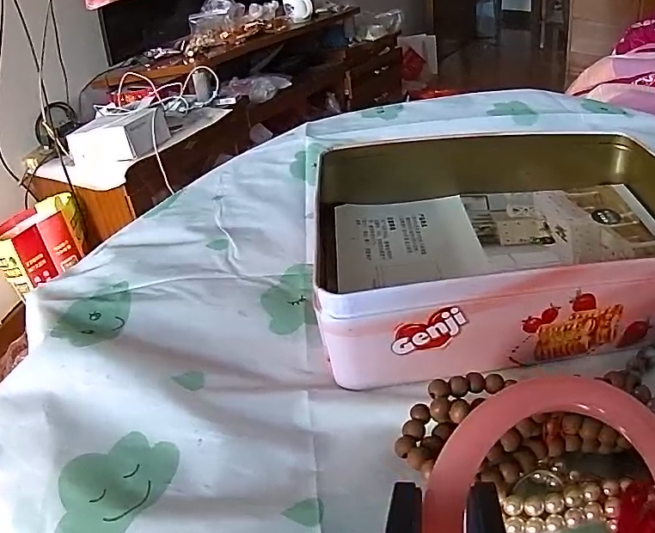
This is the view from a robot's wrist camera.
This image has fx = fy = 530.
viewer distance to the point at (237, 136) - 56 inches.
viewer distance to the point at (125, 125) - 42 inches.
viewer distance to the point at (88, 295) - 11 inches.
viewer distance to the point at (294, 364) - 9 inches.
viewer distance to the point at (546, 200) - 13 inches.
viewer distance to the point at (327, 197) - 13 inches.
